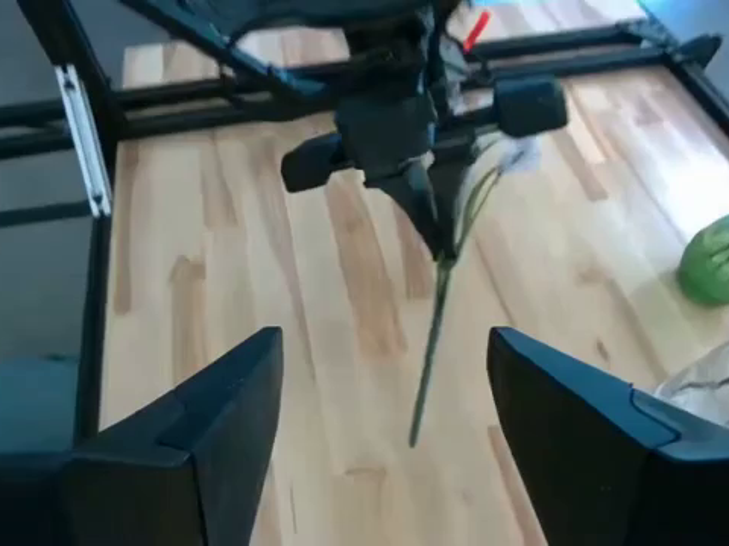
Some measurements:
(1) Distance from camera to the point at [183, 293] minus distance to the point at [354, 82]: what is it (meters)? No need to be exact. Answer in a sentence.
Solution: The camera's distance to the point at [183, 293] is greater than its distance to the point at [354, 82] by 0.19 metres.
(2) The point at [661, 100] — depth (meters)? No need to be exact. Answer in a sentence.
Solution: The picture puts the point at [661, 100] at a depth of 0.63 metres.
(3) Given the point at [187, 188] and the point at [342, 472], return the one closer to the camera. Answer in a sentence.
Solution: In this photo, of the point at [187, 188] and the point at [342, 472], the one closer to the camera is the point at [342, 472].
